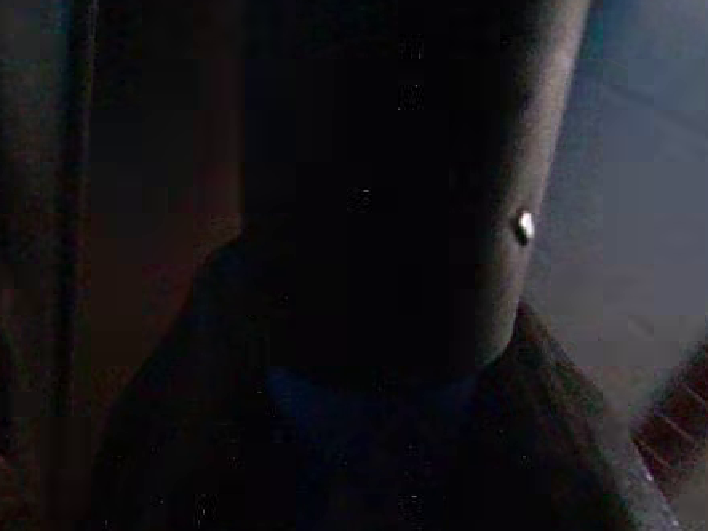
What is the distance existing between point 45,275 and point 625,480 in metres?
0.609

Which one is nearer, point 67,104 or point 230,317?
point 230,317

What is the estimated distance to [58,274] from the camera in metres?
0.557

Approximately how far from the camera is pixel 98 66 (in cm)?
44.9

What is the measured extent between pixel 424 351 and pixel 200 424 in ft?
0.073

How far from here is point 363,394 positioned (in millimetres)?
64

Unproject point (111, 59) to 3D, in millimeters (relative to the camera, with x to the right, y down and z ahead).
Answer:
(-175, -148, 452)

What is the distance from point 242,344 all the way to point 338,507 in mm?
20

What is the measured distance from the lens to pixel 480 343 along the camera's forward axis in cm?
6.4

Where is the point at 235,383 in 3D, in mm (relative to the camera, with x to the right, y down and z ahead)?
(-12, 11, 64)

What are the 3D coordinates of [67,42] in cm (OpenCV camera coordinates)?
(-20.4, -15.9, 44.3)

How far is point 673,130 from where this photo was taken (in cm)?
77.1

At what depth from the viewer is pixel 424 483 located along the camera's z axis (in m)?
0.070

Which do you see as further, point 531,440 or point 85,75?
point 85,75

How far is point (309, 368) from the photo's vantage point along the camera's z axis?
6.3 cm

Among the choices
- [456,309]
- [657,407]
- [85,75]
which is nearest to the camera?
[456,309]

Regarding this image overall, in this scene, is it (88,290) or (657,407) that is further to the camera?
(657,407)

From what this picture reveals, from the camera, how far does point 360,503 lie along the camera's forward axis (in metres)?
0.069

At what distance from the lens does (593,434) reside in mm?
66

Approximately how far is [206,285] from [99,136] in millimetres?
462

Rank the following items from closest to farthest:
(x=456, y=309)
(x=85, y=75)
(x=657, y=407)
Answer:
(x=456, y=309), (x=85, y=75), (x=657, y=407)
